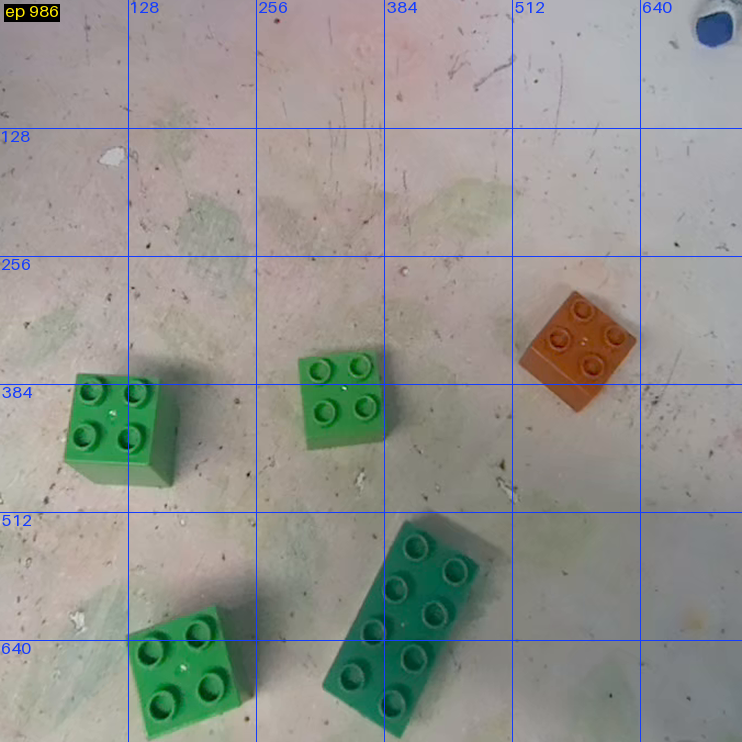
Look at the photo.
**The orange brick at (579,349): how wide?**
Looks like 0.031 m.

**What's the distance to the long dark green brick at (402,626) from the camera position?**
I'd estimate 0.263 m.

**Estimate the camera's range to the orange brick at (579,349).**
0.293 m.

